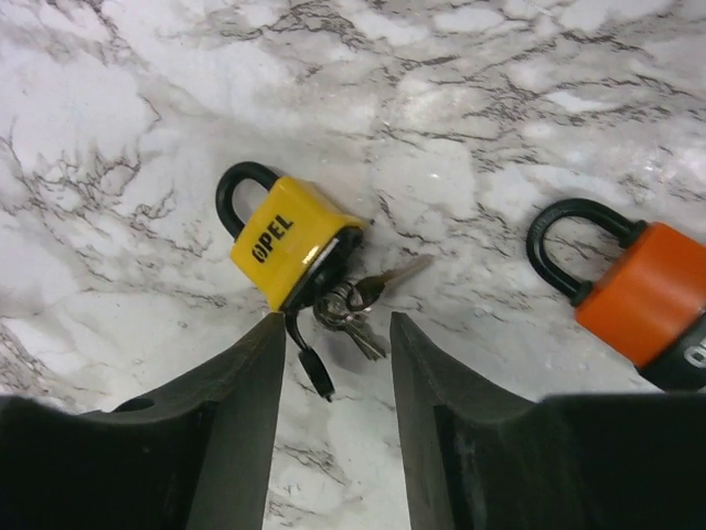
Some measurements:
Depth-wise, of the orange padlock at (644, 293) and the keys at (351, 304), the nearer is the orange padlock.
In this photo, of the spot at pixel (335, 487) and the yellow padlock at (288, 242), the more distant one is the spot at pixel (335, 487).
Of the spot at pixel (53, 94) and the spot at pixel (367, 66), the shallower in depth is the spot at pixel (367, 66).
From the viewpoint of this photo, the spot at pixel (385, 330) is 19 centimetres away.
